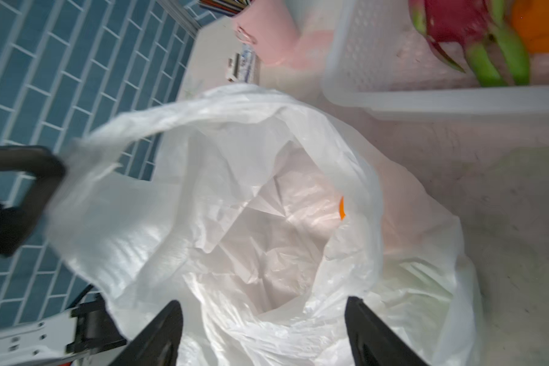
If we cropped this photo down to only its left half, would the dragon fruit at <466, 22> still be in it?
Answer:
No
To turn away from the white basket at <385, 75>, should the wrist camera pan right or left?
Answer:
Left
